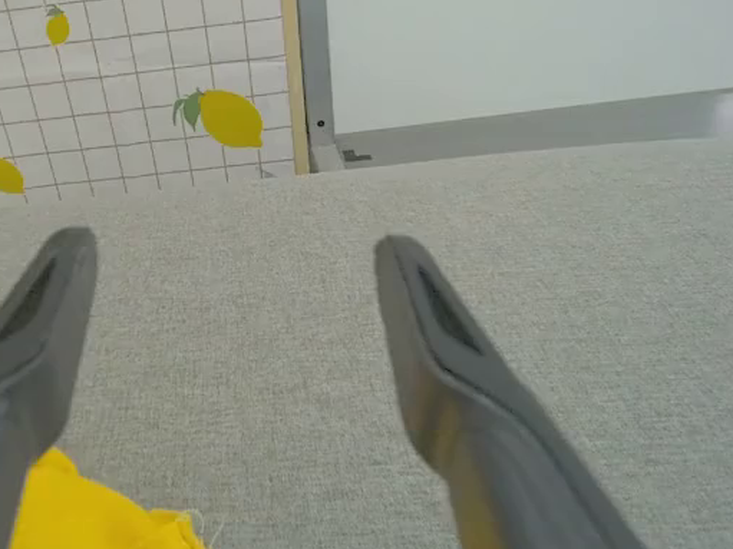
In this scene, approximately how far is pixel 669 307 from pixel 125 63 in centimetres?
71.5

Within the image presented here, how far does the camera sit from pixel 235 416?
0.273 m

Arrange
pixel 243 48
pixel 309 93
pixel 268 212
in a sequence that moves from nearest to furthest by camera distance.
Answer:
pixel 268 212 → pixel 243 48 → pixel 309 93

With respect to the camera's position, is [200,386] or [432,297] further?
[200,386]

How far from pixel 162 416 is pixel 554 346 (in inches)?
6.26

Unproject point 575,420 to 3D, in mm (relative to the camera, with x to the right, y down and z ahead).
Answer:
(72, 51, 281)

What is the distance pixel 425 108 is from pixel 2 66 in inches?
24.67

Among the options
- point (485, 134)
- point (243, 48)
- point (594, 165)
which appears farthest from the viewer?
point (485, 134)

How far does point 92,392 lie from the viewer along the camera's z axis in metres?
0.281

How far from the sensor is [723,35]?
3.707 feet

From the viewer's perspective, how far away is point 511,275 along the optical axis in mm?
352

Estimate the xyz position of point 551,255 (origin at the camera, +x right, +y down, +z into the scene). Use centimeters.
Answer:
(8.7, -1.0, 36.8)

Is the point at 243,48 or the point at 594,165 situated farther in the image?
the point at 243,48

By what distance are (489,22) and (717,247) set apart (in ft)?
2.475

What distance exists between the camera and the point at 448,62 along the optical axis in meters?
1.077

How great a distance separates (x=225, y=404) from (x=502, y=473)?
212mm

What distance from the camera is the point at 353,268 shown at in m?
0.355

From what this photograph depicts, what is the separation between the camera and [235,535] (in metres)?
0.233

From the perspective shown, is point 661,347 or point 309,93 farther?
point 309,93

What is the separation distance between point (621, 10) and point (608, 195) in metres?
0.771

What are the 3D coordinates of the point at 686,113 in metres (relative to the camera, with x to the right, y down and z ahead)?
(0.502, -0.261, 1.233)

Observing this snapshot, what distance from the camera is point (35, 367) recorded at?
2.99 inches

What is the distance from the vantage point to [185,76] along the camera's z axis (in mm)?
867
